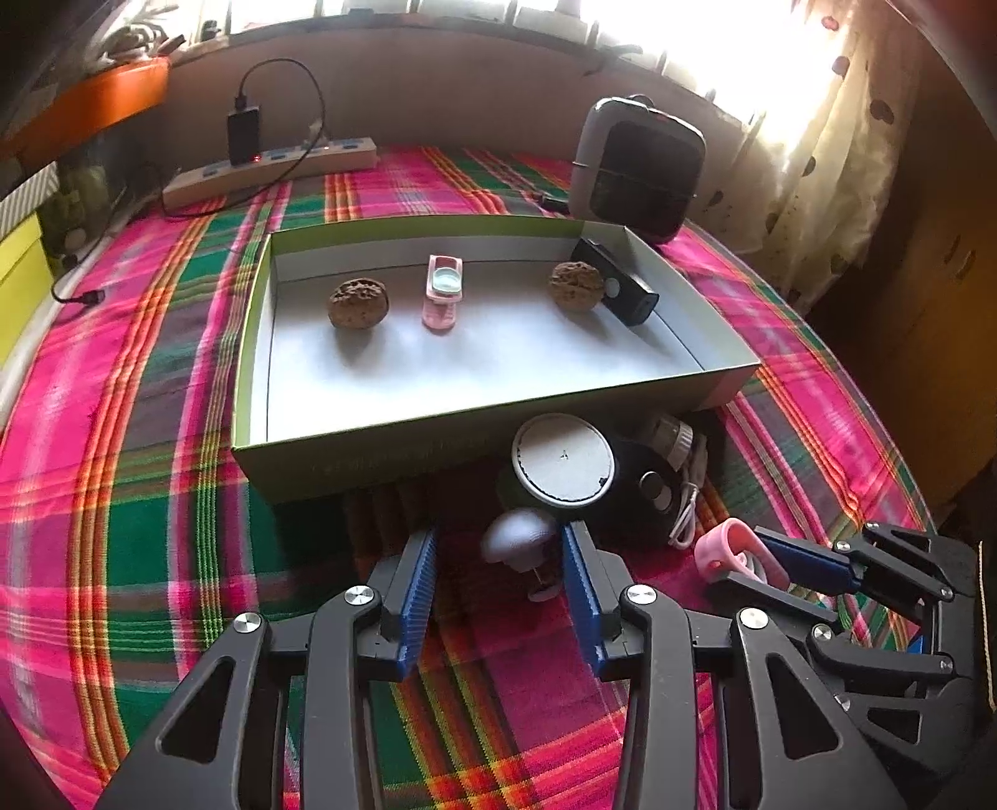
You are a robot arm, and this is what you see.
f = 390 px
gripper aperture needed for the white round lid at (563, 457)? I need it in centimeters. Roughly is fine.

About 3 cm.

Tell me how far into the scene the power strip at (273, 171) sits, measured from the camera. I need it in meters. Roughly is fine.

About 0.29 m.

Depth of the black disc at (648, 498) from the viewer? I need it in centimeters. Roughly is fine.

About 13 cm.

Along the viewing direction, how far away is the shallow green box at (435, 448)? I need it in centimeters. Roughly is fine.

About 12 cm.

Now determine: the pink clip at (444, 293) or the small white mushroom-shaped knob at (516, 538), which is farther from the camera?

The pink clip.

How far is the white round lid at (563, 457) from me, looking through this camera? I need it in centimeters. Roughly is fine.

About 12 cm.

